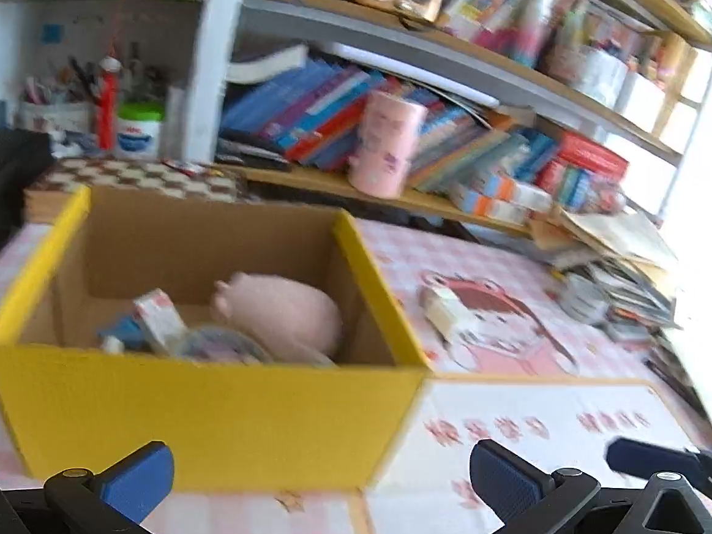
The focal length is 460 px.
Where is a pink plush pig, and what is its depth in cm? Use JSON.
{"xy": [292, 318], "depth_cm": 34.1}
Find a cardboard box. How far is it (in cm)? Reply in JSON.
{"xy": [237, 426], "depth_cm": 24.1}
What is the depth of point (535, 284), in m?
0.705
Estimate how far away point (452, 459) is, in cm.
35.7
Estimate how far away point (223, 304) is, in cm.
36.3
